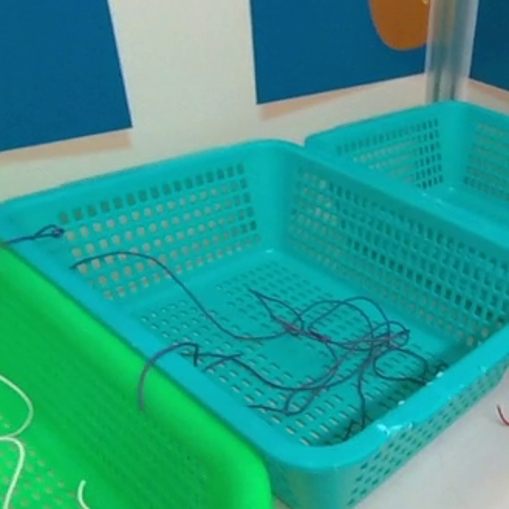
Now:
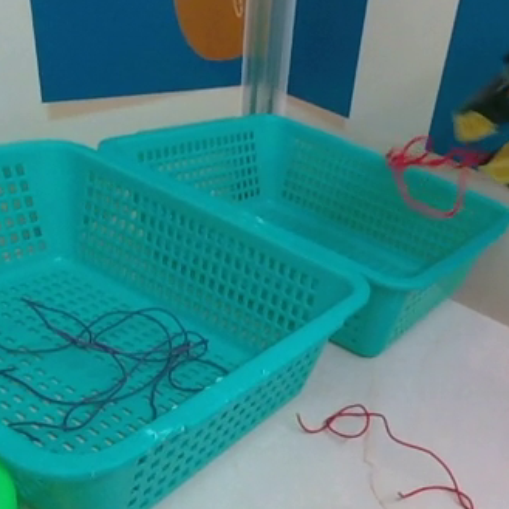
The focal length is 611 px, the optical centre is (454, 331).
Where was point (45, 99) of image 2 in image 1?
[259, 101]
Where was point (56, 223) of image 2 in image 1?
[268, 217]
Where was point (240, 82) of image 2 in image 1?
[424, 70]
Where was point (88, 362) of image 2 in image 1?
[302, 349]
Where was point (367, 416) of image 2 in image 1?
out of view
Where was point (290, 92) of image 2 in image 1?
[472, 76]
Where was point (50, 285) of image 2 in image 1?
[264, 275]
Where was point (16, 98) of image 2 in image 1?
[236, 102]
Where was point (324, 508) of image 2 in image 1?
out of view
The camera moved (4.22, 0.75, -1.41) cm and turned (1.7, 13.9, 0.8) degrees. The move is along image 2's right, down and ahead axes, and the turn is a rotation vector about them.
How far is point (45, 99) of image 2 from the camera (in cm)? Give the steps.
Match in image 1: (259, 101)
Lens distortion: too large to triangulate
Depth ≈ 54.8 cm
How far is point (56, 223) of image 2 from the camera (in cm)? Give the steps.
Match in image 1: (268, 217)
Lens distortion: too large to triangulate
Depth ≈ 54.7 cm
